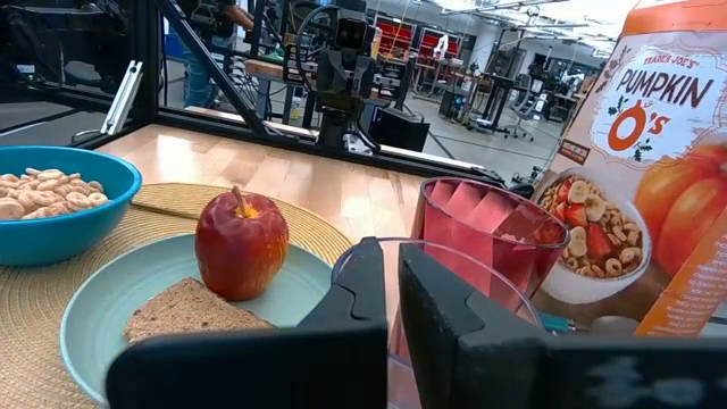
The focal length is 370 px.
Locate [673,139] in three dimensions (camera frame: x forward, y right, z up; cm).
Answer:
(28.7, 24.6, 5.0)

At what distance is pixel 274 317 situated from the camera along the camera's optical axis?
0.967 feet

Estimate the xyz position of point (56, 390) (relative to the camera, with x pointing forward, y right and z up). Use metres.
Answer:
(0.210, -0.175, -0.108)

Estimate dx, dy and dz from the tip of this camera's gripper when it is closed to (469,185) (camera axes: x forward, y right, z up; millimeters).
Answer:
(156, 69, 31)

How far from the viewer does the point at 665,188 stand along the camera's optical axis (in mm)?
287

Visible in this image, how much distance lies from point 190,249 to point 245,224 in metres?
0.081

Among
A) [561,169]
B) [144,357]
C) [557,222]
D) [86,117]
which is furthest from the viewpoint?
[86,117]

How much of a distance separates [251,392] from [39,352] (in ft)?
0.933

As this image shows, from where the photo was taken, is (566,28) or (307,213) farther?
(566,28)

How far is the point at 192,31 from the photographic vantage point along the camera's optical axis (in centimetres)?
67.5

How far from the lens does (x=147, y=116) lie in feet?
2.348

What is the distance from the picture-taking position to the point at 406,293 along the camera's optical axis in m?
0.090

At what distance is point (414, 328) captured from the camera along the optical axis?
0.274 feet

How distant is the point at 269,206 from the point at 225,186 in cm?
23.8

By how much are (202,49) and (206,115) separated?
138 mm

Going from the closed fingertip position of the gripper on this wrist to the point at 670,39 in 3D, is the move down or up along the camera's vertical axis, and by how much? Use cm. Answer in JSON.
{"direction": "up", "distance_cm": 15.7}

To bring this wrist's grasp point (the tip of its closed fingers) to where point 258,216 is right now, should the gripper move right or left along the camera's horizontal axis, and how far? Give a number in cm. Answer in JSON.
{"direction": "left", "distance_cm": 9.1}

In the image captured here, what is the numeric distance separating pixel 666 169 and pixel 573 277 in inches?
4.72

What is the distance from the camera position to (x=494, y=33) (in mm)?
4053

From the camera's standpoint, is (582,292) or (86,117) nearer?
(582,292)

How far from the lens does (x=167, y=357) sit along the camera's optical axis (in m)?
0.035

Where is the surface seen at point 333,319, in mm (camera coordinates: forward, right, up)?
(62, -4, -20)

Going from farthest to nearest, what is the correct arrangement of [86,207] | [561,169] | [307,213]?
[307,213]
[561,169]
[86,207]

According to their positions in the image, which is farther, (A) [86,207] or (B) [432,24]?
(B) [432,24]

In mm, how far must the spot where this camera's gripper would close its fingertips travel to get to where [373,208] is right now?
447

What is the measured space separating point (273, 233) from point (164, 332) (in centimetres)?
10.1

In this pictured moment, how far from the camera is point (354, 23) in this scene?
21.35 inches
